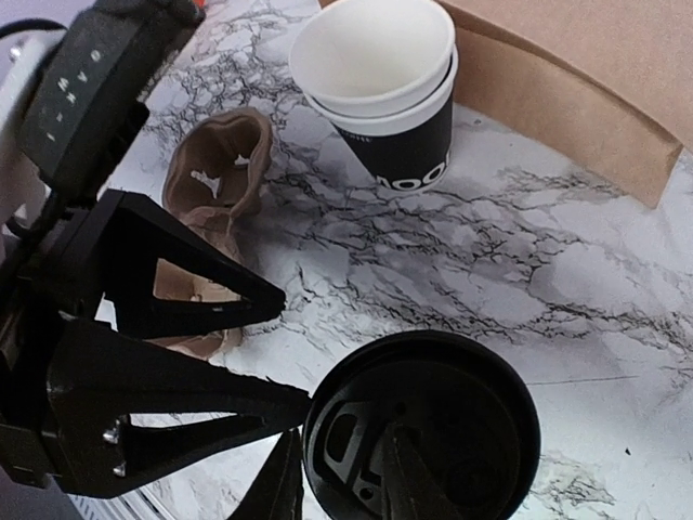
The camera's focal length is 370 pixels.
depth to the surface at (628, 465) (m)	0.165
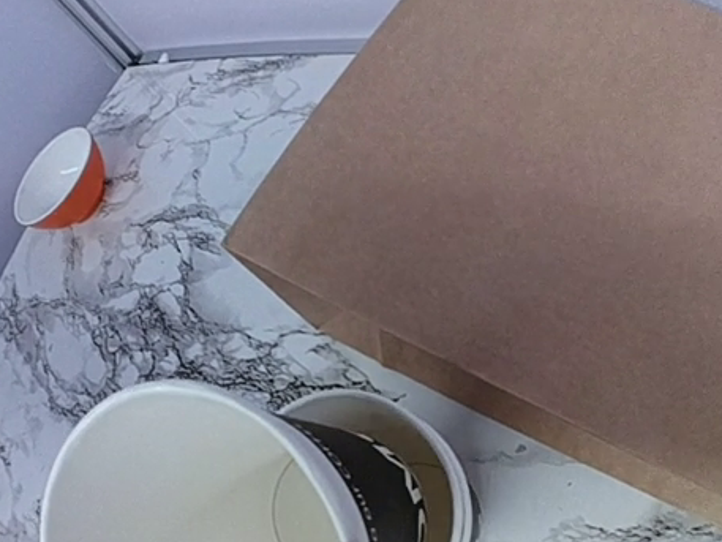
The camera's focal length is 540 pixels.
depth to the surface at (56, 92) (m)	0.619
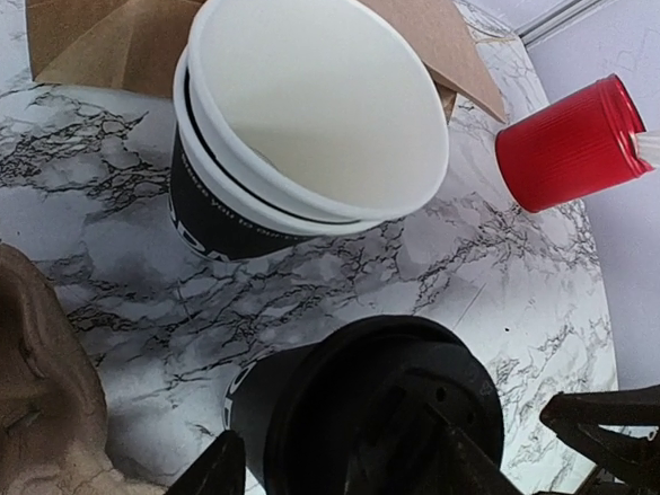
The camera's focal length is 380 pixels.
depth to the surface at (71, 7) (m)	0.131
